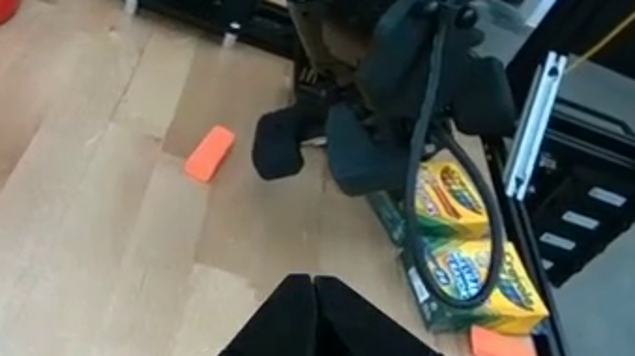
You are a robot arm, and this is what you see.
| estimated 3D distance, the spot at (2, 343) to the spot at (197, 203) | 177 mm. |
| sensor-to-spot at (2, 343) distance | 322 mm. |
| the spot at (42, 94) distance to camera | 472 mm. |
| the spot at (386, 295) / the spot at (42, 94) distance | 318 mm. |
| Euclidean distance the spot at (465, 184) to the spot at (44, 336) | 385 mm. |
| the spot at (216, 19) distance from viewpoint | 620 mm. |
